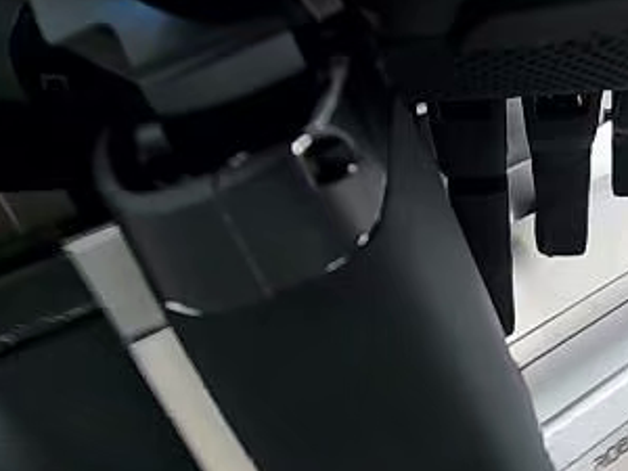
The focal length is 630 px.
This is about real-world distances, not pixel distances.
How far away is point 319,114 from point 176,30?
13 millimetres

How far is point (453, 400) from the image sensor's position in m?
0.066

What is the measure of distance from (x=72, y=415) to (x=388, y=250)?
0.126m

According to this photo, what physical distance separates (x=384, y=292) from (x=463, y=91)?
2.3cm

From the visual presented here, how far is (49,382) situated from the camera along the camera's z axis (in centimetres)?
16.1

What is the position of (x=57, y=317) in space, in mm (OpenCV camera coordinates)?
(-58, 20, 164)

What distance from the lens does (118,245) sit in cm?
12.7

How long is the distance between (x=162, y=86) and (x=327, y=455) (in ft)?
0.131

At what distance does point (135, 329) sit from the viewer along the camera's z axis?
13.0cm

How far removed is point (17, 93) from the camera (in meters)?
0.133

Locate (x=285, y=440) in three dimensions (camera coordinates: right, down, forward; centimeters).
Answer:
(-0.3, 2.3, 7.0)

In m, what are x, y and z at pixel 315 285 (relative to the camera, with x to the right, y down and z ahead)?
(0.000, 0.005, 0.062)

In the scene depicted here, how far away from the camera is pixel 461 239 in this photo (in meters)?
0.070

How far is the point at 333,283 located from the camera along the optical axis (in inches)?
2.43

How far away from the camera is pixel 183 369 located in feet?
0.438

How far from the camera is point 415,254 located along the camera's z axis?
0.064 metres

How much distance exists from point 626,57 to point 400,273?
3.0cm
